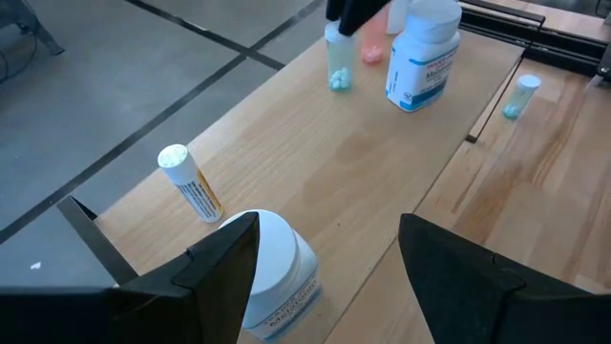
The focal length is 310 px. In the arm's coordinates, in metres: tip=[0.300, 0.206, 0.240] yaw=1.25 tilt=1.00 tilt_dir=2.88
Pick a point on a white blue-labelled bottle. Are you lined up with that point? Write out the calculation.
White blue-labelled bottle: at (277, 277)
Where the gripper would land if lowered vertically: (340, 307)
Gap right in the picture ≈ -0.025 m
Gap up in the picture ≈ -0.009 m, ignoring height (the point only appears above the landing spot because of the viewpoint)
Picture right, in the arm's axes = (cos(yaw), sin(yaw)) = (cos(1.25), sin(1.25)) = (0.315, 0.949)
Picture up, in the arm's axes = (-sin(yaw), cos(yaw)) = (-0.949, 0.315)
Move = gap right · picture right + gap up · picture up = -0.025 · (0.315, 0.949) + (-0.009) · (-0.949, 0.315) = (0.001, -0.027) m
Goal = tip + move = (0.300, 0.206) + (0.001, -0.027) = (0.301, 0.179) m
Distance to move = √(0.001² + (-0.027)²) = 0.027 m
Lined up (within 0.02 m)? 0.027 ≥ 0.02, so no
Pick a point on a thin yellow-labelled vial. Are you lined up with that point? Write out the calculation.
Thin yellow-labelled vial: at (191, 183)
Where the gripper would land if lowered vertically: (340, 307)
Gap right in the picture ≈ -0.089 m
Gap up in the picture ≈ 0.062 m
Picture right, in the arm's axes = (cos(yaw), sin(yaw)) = (cos(1.25), sin(1.25)) = (0.315, 0.949)
Picture up, in the arm's axes = (-sin(yaw), cos(yaw)) = (-0.949, 0.315)
Move = gap right · picture right + gap up · picture up = -0.089 · (0.315, 0.949) + 0.062 · (-0.949, 0.315) = (-0.087, -0.065) m
Goal = tip + move = (0.300, 0.206) + (-0.087, -0.065) = (0.213, 0.141) m
Distance to move = √((-0.087)² + (-0.065)²) = 0.109 m
Lined up (within 0.02 m)? 0.109 ≥ 0.02, so no
